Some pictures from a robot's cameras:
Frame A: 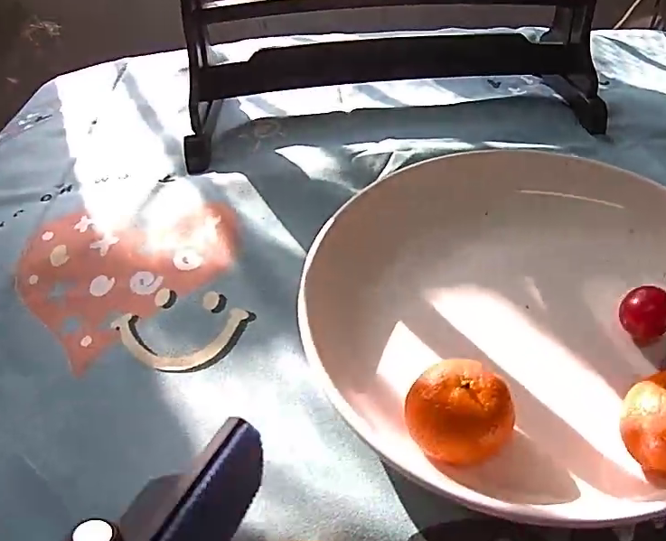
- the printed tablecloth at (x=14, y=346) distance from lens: 29 cm
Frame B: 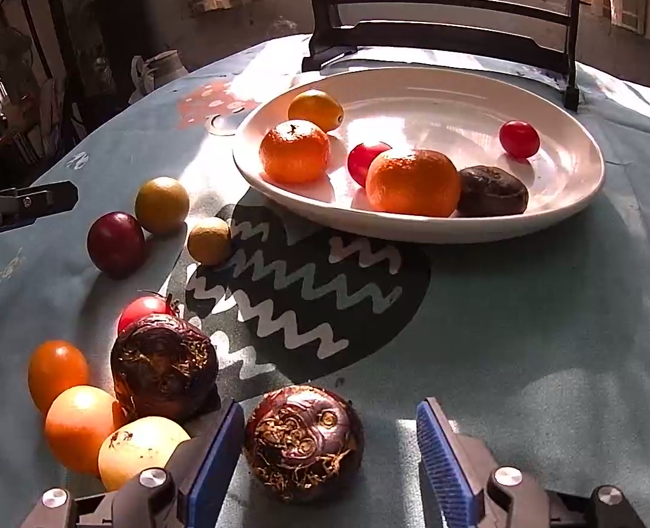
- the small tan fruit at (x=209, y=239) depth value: 19 cm
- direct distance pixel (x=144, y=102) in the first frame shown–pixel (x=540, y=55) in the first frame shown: 39 cm
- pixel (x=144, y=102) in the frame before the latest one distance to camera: 53 cm
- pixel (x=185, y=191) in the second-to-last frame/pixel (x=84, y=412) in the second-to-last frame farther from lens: Pixel (x=185, y=191) in the second-to-last frame
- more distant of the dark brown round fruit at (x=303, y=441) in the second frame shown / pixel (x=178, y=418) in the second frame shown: Pixel (x=178, y=418) in the second frame shown
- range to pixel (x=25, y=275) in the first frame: 33 cm
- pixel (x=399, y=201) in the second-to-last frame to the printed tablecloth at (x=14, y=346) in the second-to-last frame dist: 25 cm
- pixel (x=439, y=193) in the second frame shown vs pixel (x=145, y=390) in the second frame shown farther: Pixel (x=439, y=193) in the second frame shown
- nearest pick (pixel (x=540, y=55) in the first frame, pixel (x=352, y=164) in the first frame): Pixel (x=352, y=164) in the first frame
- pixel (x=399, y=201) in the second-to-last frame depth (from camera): 33 cm
